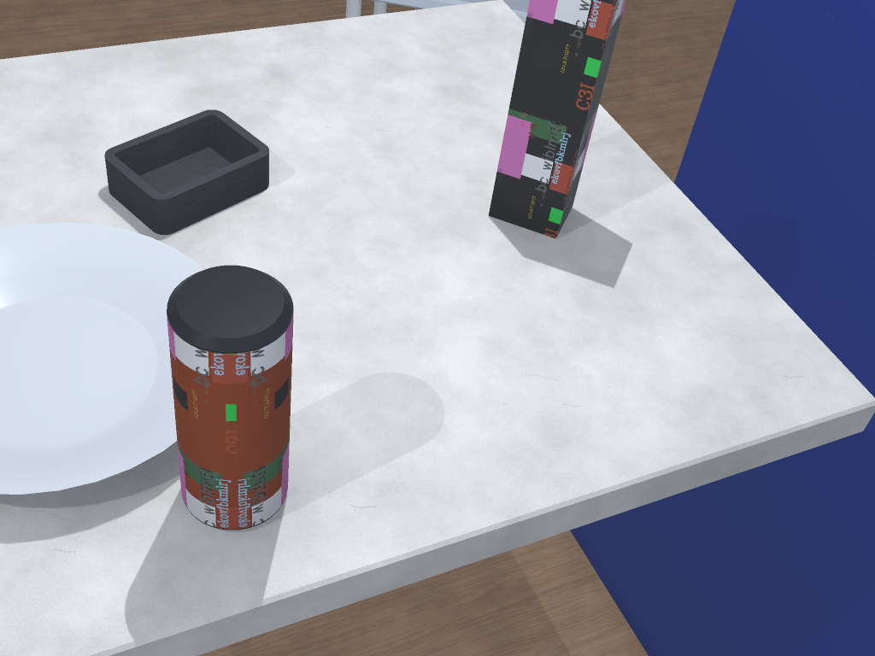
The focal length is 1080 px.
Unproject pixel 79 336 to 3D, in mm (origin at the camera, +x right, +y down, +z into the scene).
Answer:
(-201, 5, 605)

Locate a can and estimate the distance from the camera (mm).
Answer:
[231, 393], 457 mm

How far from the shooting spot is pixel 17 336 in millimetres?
600

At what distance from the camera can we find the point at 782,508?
1.21 metres

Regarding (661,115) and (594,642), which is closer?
(594,642)

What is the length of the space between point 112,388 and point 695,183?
0.82 metres

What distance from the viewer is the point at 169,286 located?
627mm

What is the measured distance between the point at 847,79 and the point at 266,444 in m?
0.73

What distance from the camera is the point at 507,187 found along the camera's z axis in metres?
0.71

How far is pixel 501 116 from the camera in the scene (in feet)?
2.70

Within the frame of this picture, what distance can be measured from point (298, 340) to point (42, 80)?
32.0cm

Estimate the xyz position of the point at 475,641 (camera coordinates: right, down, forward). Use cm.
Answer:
(5.5, 45.1, 155.0)

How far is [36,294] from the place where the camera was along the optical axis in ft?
2.05

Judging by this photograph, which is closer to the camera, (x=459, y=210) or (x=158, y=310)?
(x=158, y=310)

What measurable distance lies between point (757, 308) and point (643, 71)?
7.157 ft

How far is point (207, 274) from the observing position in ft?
1.52

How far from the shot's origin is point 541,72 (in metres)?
0.65

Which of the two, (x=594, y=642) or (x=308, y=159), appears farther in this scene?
(x=594, y=642)
